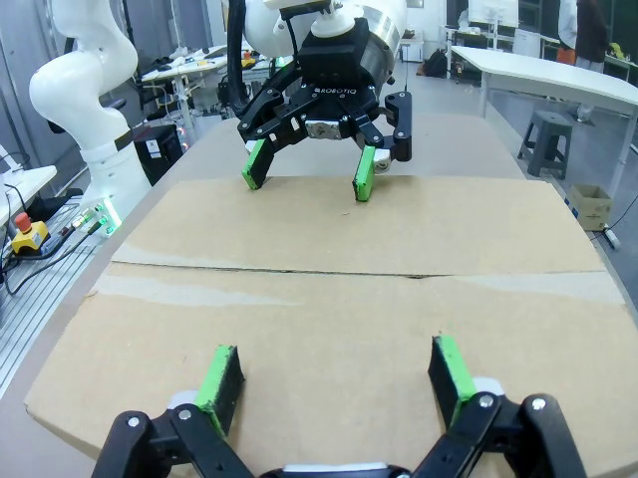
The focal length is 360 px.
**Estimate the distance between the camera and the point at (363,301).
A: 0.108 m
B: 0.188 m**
B

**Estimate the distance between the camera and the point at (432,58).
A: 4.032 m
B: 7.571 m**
A

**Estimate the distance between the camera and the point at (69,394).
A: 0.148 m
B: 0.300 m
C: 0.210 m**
A

